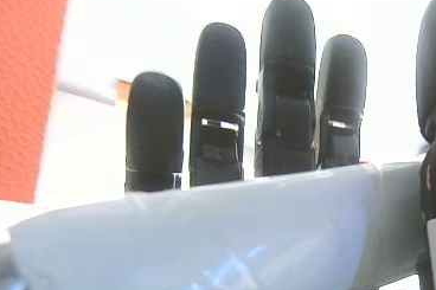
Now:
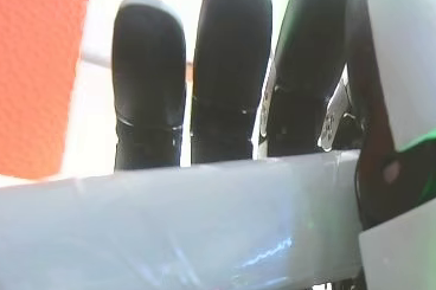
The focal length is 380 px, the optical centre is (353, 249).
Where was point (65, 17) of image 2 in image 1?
[41, 59]
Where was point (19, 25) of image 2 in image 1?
[0, 67]
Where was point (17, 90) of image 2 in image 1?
out of view
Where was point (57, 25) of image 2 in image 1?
[34, 66]
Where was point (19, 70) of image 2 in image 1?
[0, 105]
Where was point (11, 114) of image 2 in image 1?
out of view
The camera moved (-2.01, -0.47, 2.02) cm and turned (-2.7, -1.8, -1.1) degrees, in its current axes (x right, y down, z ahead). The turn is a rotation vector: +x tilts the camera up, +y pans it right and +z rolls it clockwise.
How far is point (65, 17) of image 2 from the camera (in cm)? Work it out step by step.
Match in image 1: (41, 59)
Lens distortion: too large to triangulate
Depth by eye ~ 13.3 cm
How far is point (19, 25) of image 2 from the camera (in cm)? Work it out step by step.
Match in image 1: (0, 67)
Lens distortion: too large to triangulate
Depth by eye ~ 12.2 cm
